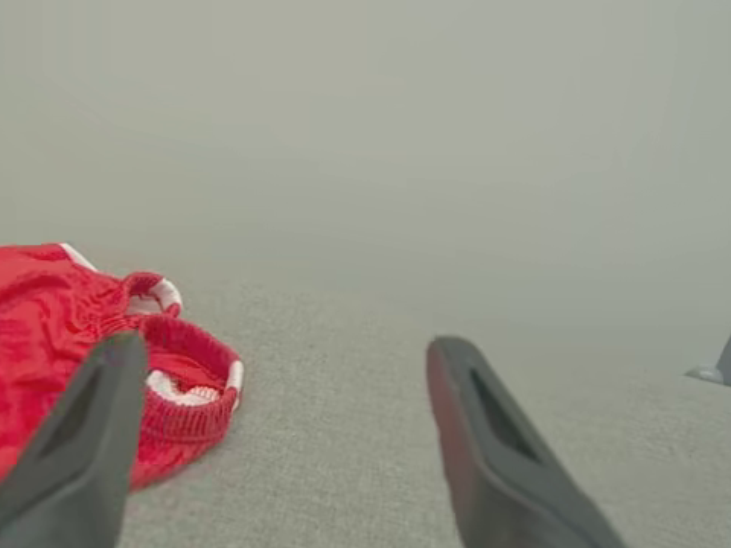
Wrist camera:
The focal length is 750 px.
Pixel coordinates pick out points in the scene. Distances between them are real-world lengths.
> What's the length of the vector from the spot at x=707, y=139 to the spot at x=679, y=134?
roughly 2.4 cm
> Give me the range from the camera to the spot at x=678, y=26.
roughly 67.0 cm
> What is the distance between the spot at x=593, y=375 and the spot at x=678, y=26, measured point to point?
roughly 37.1 cm
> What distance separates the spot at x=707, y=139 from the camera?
roughly 70.0 cm
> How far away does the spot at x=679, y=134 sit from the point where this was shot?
roughly 70.3 cm
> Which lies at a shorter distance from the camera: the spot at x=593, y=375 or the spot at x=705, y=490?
the spot at x=705, y=490
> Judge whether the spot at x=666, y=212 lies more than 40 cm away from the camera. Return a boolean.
true
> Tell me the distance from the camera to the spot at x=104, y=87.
roughly 78.6 cm
